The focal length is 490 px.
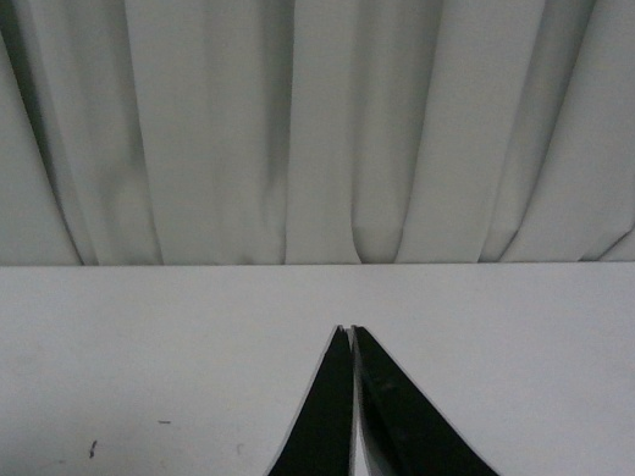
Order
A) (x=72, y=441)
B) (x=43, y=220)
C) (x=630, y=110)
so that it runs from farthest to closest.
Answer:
(x=43, y=220) → (x=630, y=110) → (x=72, y=441)

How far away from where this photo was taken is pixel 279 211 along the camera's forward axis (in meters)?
0.511

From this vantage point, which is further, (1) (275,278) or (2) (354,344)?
(1) (275,278)

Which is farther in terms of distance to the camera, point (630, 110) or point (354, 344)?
point (630, 110)

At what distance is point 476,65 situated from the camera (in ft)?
1.342

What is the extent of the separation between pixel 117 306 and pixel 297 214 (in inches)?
8.30

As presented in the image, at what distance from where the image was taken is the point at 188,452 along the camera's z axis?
360 millimetres

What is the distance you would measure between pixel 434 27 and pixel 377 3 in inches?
2.16

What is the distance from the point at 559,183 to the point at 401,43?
0.219 m

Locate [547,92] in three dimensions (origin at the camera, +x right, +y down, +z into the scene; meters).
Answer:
(0.210, -0.134, 0.452)

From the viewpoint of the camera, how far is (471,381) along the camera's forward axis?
43.0 cm

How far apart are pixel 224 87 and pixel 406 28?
16.4cm

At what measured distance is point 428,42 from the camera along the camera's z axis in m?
0.420

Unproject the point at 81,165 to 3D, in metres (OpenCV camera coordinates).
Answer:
(-0.238, -0.073, 0.474)

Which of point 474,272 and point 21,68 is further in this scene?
point 474,272

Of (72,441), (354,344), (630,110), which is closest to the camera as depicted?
(354,344)

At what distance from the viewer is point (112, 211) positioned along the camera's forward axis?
515 mm

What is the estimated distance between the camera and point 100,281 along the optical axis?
534mm

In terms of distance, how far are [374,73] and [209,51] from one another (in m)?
0.144

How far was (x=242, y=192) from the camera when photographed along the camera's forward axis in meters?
0.493

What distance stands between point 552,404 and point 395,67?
31.5cm

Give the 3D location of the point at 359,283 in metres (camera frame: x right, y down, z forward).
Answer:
(0.046, 0.050, 0.541)

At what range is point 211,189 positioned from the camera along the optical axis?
488mm
